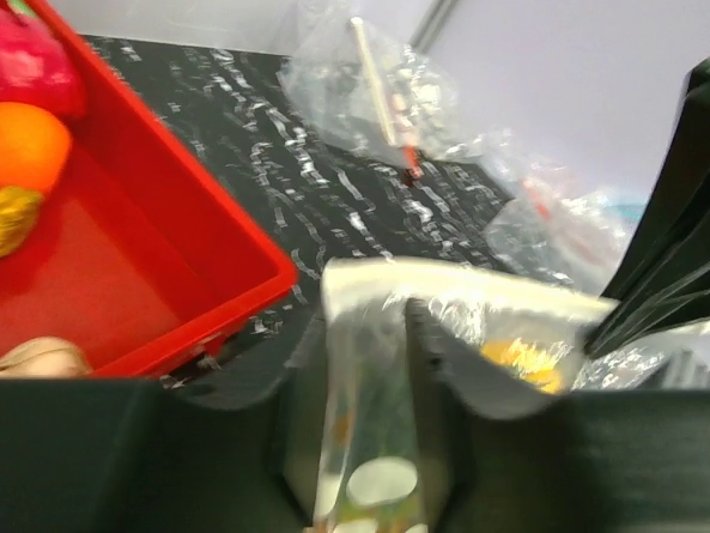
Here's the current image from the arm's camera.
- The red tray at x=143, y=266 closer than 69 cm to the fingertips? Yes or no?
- yes
